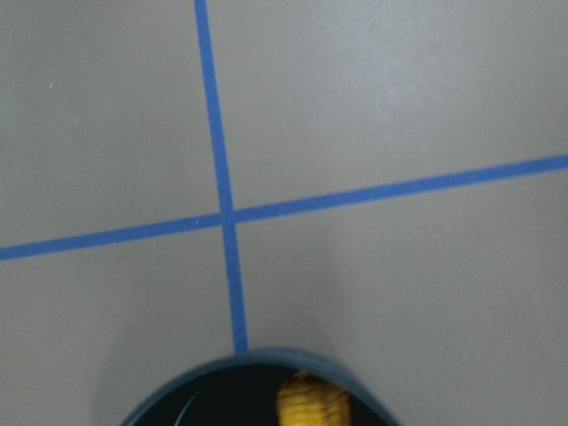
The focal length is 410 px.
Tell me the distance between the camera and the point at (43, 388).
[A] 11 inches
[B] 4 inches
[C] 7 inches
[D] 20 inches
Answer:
[A]
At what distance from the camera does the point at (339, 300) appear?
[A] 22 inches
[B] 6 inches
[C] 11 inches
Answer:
[C]
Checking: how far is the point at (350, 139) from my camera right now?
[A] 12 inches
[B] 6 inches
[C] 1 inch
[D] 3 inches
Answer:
[A]
